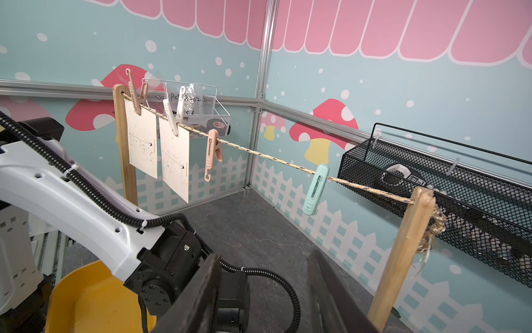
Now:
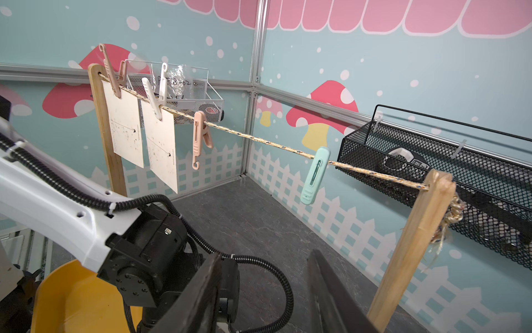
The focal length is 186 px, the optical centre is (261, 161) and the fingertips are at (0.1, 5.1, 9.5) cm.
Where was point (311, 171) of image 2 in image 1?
[312, 185]
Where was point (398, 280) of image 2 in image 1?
[390, 286]
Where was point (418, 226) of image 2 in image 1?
[406, 236]
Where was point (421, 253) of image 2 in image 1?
[410, 260]
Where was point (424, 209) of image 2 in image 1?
[410, 221]
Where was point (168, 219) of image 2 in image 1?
[187, 236]
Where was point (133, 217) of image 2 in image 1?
[159, 233]
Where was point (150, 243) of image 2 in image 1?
[172, 258]
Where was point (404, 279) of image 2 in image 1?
[396, 285]
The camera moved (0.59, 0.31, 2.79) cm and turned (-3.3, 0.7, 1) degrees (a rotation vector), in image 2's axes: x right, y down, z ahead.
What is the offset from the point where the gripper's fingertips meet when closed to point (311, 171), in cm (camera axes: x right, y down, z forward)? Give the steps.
Match in image 1: (312, 185)
Lens distortion: small
With the camera's turn undone = (312, 185) rotated by (3.3, -0.7, -1) degrees = (310, 173)
Disparity in y = 173 - 171 = 2 px, too small to triangulate
Estimated depth ~ 19.0 cm
Right of the camera = (x - centre x) * depth / focal length = (311 - 261) * 19.0 / 186 = 5.1 cm
Down from the camera = (y - centre y) * depth / focal length = (171 - 161) * 19.0 / 186 = 1.0 cm
Offset = (right, down, depth) - fingertips = (5.1, 1.0, 19.0) - (0.1, 5.1, 9.5) = (5.0, -4.1, 9.5) cm
Between the fingers? no
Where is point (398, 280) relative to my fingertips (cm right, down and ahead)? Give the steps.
Match in image 1: (390, 286)
Lens distortion: small
With the camera's turn undone = (390, 286) rotated by (3.3, -0.7, -1) degrees = (384, 268)
Disparity in x = 384 - 398 = -14 px
Pixels from centre = 384 - 261 = 123 px
Depth = (focal length * move right - pixels from centre * move ahead) / disparity = (186 * 0.59 - 123 * 2.79) / (-14) = (109.74 - 343.17) / (-14) = -233.43 / (-14) = 16.7 cm
Right of the camera ~ 12.3 cm
Down from the camera ~ 10.0 cm
Offset = (right, down, depth) - fingertips = (12.3, 10.0, 16.7) - (0.1, 5.1, 9.5) = (12.2, 4.9, 7.2) cm
Between the fingers? no
